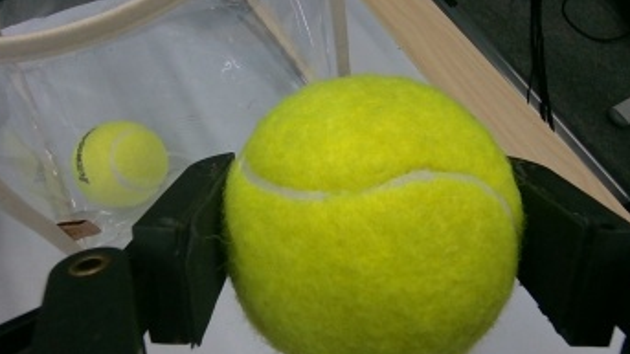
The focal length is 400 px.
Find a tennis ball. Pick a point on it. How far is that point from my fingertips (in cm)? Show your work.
Where the fingertips would meet: at (361, 180), depth: about 11.2 cm
Tennis ball: at (375, 208), depth: about 6.8 cm
Forward = object depth - fingertip depth = 6.8 - 11.2 = -4.4 cm
Right of the fingertips: about -0.1 cm
Down from the fingertips: about 0.2 cm
Distance = sqrt(forward^2 + right^2 + down^2) = sqrt((-4.4)^2 + (-0.1)^2 + 0.2^2) = 4.4 cm
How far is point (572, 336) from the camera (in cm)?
7.3
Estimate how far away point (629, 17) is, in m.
1.416
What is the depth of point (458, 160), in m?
0.074
